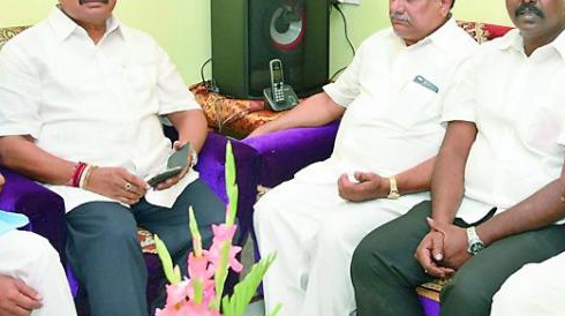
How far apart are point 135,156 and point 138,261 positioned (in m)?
0.44

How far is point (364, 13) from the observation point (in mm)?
3616

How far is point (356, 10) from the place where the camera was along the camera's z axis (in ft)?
12.0

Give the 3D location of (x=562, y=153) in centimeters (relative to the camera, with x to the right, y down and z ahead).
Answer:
(74, -1, 229)

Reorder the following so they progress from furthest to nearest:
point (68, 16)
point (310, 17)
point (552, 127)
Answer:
point (310, 17)
point (68, 16)
point (552, 127)

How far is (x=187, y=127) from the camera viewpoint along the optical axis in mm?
2920

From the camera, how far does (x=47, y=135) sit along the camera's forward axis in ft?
8.81

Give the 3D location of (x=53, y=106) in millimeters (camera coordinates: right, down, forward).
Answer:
(-695, -156, 2678)

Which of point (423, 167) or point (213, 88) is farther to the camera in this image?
point (213, 88)

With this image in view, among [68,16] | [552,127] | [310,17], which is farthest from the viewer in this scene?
[310,17]

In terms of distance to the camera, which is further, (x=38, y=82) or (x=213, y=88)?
(x=213, y=88)

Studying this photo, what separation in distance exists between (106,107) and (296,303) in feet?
2.75

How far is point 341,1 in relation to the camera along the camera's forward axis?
371 cm

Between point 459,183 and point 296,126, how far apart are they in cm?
76

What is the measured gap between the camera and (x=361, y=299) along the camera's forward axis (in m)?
2.33

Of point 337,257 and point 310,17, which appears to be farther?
point 310,17

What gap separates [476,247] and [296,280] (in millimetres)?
563

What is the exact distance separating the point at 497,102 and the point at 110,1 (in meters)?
1.23

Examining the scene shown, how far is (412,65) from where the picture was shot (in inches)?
105

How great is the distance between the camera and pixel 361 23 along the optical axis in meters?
3.64

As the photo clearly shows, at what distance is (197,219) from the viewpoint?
8.85 ft

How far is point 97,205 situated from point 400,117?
0.93 m

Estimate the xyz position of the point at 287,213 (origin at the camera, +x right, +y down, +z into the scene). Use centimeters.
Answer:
(2, 17, 263)
